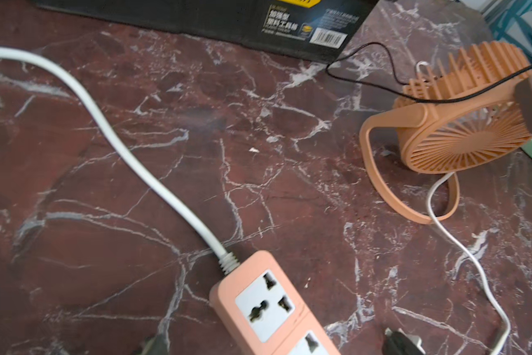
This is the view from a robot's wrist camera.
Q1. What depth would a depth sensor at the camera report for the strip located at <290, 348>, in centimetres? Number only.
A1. 19.1

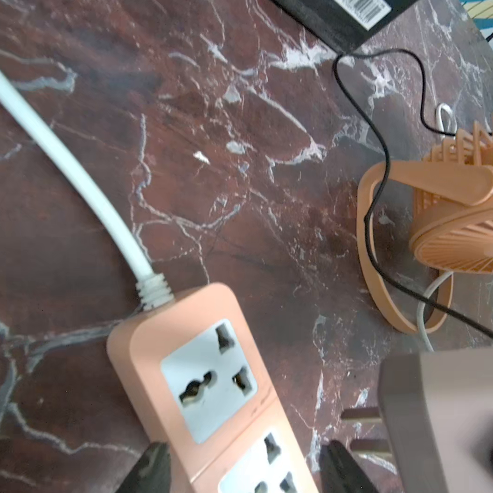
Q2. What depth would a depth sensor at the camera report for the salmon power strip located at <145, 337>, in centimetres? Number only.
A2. 11.0

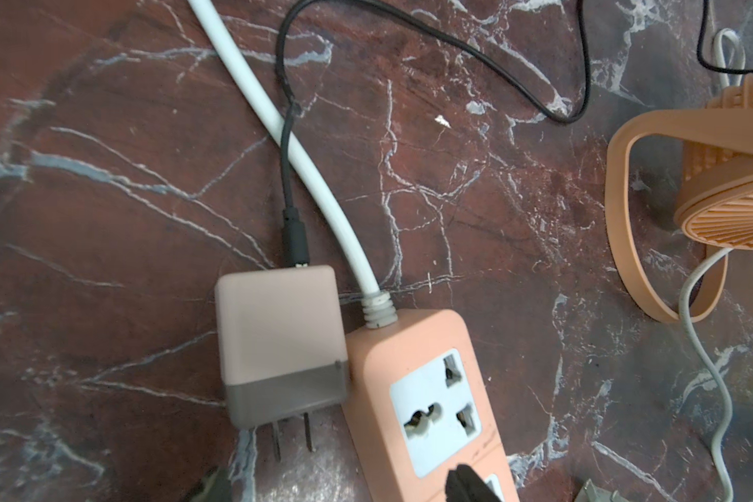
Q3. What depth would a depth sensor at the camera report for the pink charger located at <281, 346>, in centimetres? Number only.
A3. 11.2

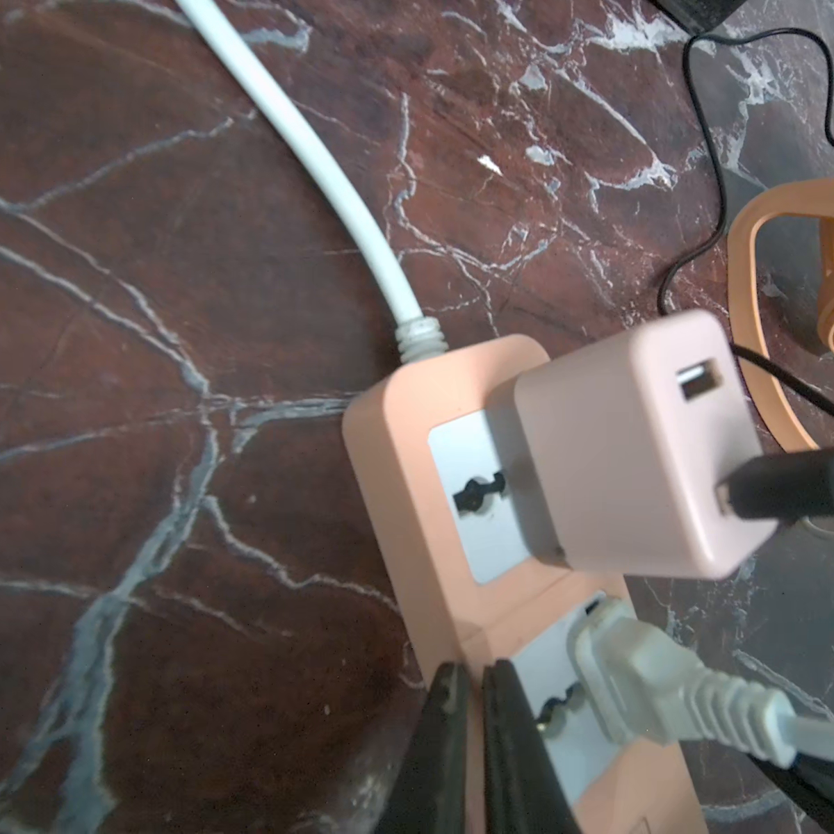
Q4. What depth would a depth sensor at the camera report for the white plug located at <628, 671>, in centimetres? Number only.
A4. 9.9

